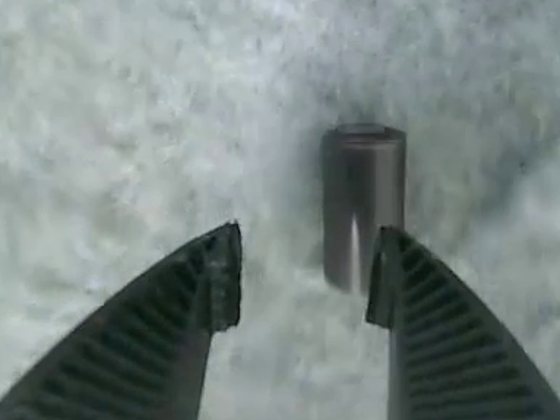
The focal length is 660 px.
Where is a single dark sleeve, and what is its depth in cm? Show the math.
Pixel: (361, 193)
Edges: (364, 123), (364, 291)
Span in pixels = 291 - 123 = 168 px
Physical span ~ 3.8 cm
Distance = focal length * physical span / span in pixels = 660 * 3.8 / 168 = 14.9 cm
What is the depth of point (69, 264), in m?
0.15
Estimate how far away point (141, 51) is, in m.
0.14
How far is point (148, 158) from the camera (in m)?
0.15
